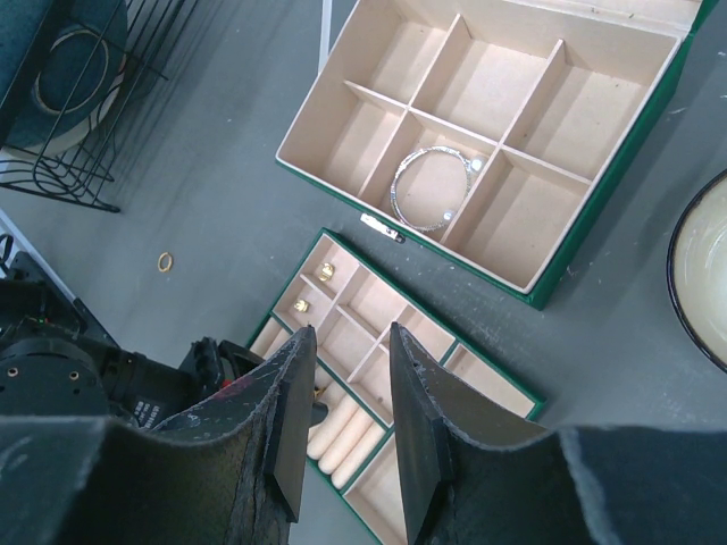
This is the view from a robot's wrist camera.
| lens-to-spot at pixel (347,90) distance | 38 cm |
| the spot at pixel (659,228) camera depth | 28 cm |
| camera range to the spot at pixel (725,207) | 23 cm |
| deeper object, the spot at pixel (77,281) vs the spot at pixel (5,394) | the spot at pixel (77,281) |
| distance from the spot at pixel (659,228) to the spot at pixel (581,172) | 6 cm |
| depth to the spot at pixel (581,172) | 31 cm |
| straight-line distance the spot at pixel (5,394) to the spot at pixel (347,90) | 32 cm |
| depth to the spot at pixel (458,223) | 31 cm |
